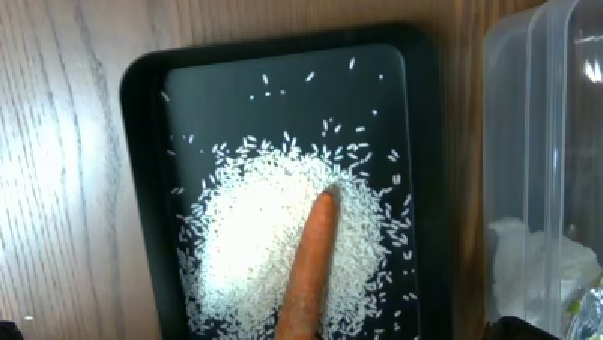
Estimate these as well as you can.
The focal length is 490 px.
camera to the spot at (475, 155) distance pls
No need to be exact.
346 mm
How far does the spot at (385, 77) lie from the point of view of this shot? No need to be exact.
329 mm
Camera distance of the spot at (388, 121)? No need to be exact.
334 mm
